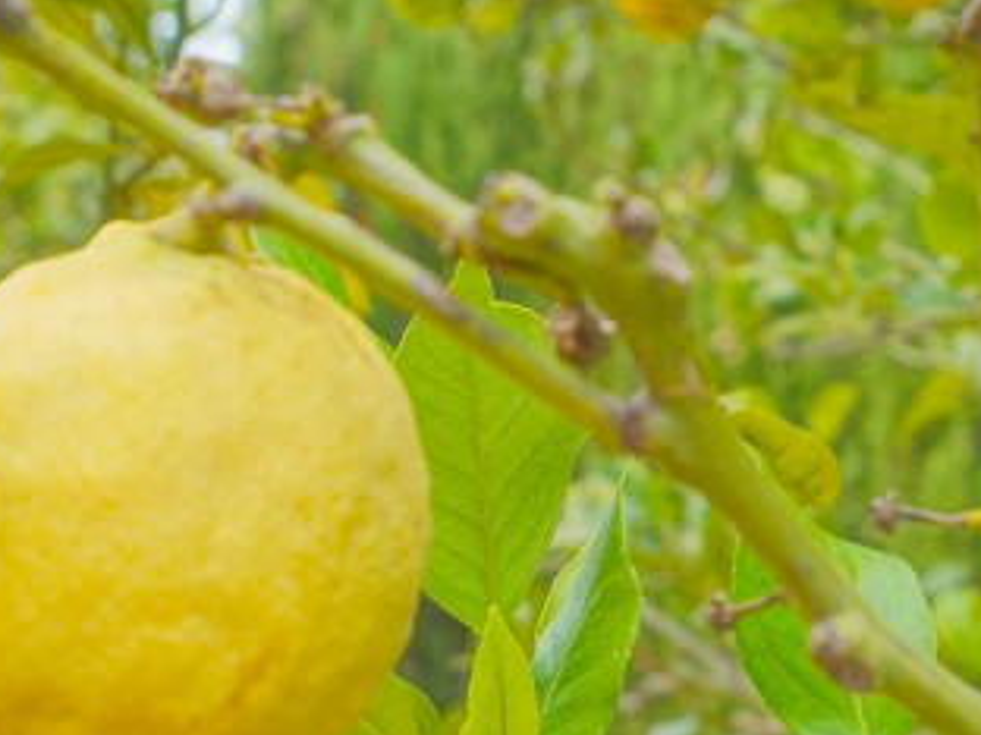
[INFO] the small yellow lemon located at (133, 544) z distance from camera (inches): 14.8
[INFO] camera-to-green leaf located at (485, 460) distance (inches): 19.2
